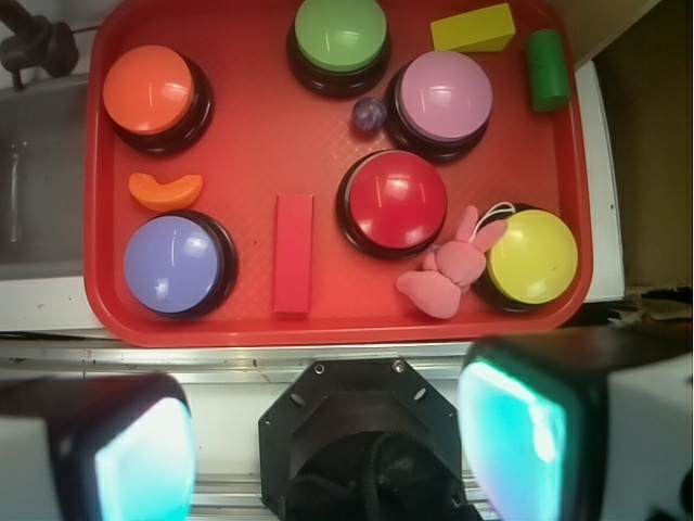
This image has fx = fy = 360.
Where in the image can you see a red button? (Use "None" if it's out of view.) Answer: x=393, y=199
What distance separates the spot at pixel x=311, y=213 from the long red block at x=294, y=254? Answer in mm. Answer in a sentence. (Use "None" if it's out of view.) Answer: They're about 35 millimetres apart.
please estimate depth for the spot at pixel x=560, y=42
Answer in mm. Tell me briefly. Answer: Depth: 277 millimetres.
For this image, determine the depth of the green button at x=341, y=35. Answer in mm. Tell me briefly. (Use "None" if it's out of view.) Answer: Approximately 259 millimetres.
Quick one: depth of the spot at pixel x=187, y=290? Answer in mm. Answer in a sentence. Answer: The spot at pixel x=187, y=290 sits about 257 millimetres away.
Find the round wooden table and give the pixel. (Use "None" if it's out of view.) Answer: None
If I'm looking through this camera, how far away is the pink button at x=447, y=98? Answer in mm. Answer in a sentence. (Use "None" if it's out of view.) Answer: The camera is 258 millimetres from the pink button at x=447, y=98.
